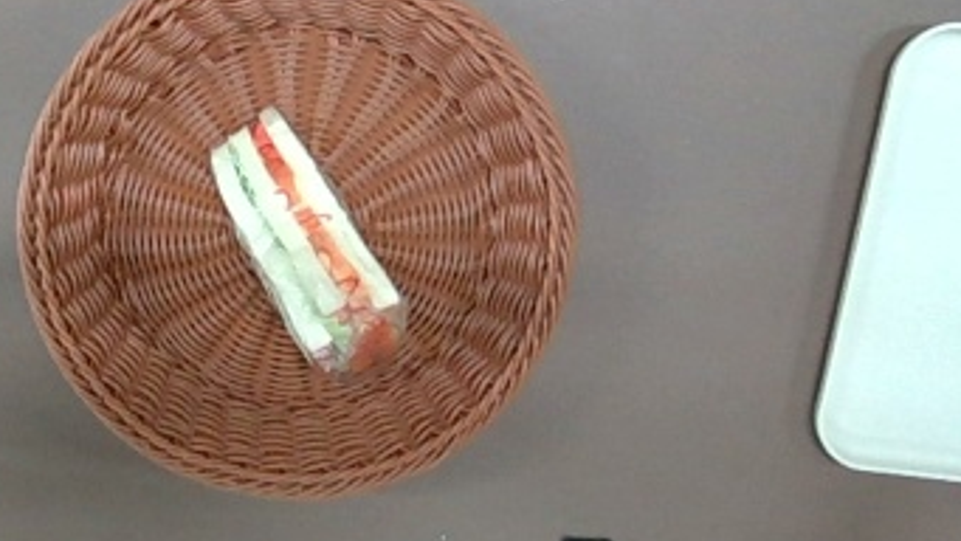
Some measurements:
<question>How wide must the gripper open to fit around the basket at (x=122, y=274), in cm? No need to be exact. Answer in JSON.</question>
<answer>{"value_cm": 29}</answer>
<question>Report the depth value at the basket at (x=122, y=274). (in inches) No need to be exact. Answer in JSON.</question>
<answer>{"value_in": 24}</answer>
